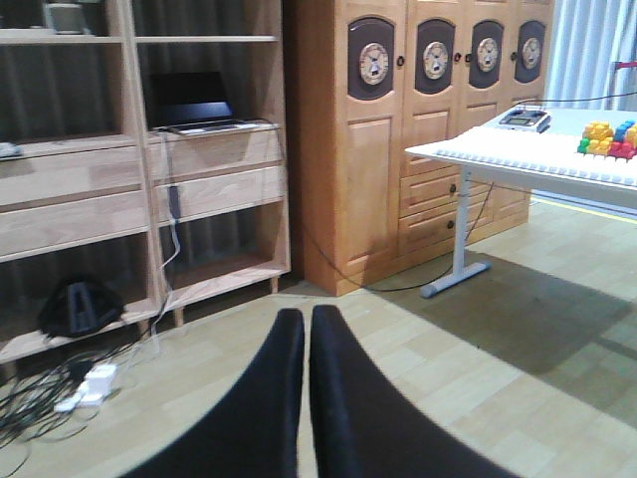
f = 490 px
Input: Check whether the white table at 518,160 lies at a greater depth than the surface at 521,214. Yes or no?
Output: no
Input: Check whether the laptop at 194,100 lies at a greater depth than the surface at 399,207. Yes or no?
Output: no
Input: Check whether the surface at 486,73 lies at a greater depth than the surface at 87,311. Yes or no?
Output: yes
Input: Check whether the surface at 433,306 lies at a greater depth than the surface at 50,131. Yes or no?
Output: yes
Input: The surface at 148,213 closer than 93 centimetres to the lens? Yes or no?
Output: no
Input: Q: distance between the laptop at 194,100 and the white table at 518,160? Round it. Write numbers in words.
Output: one hundred twenty-one centimetres
